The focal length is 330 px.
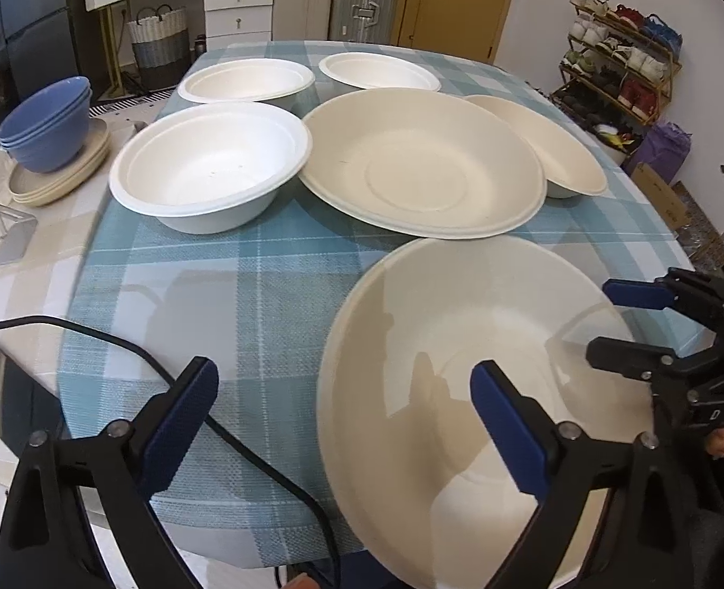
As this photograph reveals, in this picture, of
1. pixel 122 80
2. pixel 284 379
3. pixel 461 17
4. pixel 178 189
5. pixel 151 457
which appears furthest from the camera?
pixel 461 17

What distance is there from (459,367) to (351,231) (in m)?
0.14

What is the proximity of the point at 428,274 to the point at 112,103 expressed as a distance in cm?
236.9

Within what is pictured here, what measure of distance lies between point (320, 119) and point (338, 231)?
4.59 inches

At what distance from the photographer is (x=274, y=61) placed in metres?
0.36

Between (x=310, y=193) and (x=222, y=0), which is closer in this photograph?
(x=310, y=193)

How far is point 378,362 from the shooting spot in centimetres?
17.2

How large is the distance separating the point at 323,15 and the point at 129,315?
6.962 feet

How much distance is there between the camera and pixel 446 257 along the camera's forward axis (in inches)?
7.81

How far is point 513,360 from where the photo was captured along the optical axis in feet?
0.69

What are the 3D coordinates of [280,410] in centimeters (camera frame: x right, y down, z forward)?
(-4.6, 6.8, 17.6)

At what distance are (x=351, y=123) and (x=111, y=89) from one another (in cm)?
257.9

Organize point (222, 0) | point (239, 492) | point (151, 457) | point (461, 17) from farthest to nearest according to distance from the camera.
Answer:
point (461, 17) → point (222, 0) → point (239, 492) → point (151, 457)

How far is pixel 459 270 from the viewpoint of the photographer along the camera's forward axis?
205 mm

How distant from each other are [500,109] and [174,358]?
51.5cm

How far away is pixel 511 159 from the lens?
27.5 cm

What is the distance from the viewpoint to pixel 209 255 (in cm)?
22.6

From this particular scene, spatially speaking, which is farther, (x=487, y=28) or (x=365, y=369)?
(x=487, y=28)

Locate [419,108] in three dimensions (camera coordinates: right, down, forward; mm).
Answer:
(67, -205, 315)

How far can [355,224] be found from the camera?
0.26 meters

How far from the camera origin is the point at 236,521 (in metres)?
0.14

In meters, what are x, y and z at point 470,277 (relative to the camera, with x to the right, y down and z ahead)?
(0.073, -0.010, 0.209)

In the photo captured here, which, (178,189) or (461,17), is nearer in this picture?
(178,189)
